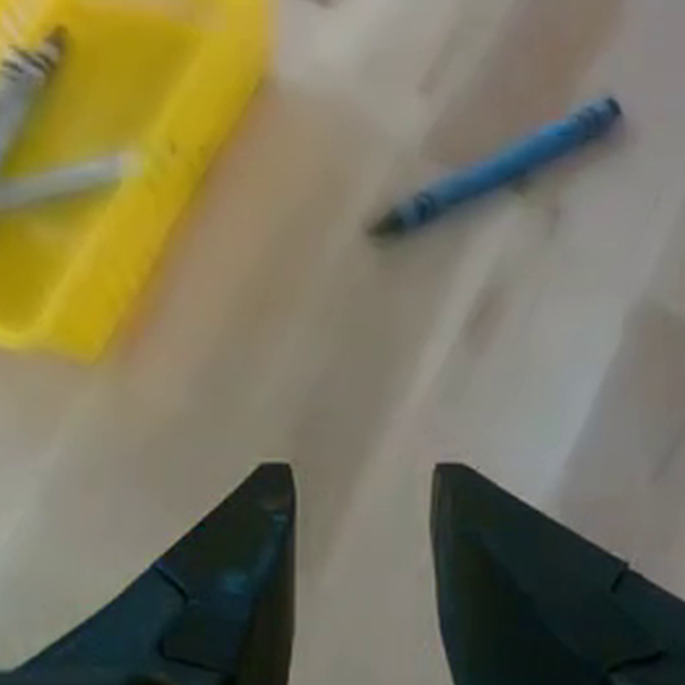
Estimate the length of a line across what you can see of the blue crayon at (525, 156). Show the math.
Physical span ~ 8.9 cm
Edge pixels: (374, 233), (620, 108)
Span in the image = sqrt((620 - 374)**2 + (233 - 108)**2) = 276 px
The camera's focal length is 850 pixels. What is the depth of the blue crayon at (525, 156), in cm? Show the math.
Depth = focal length * physical span / span in the image = 850 * 8.9 / 276 = 27.4 cm
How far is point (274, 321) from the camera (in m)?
0.27
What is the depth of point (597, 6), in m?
0.29
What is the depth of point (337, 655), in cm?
23.0
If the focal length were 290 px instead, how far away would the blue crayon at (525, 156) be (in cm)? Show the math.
Depth = focal length * physical span / span in the image = 290 * 8.9 / 276 = 9.4 cm
